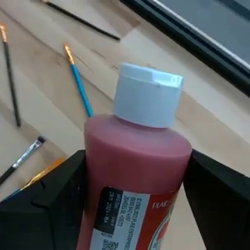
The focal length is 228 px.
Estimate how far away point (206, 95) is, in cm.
29.6
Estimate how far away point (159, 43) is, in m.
0.324
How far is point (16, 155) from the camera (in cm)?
27.2
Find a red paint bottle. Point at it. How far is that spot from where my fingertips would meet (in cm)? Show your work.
Where the fingertips would meet: at (140, 163), depth ≈ 10.9 cm
Red paint bottle: at (135, 173), depth ≈ 8.1 cm
Ahead = object depth - fingertip depth = 8.1 - 10.9 = -2.8 cm
Right of the fingertips ≈ -0.4 cm
Down from the fingertips ≈ -0.1 cm
Total distance = sqrt(ahead^2 + right^2 + down^2) = sqrt((-2.8)^2 + (-0.4)^2 + (-0.1)^2) = 2.8 cm
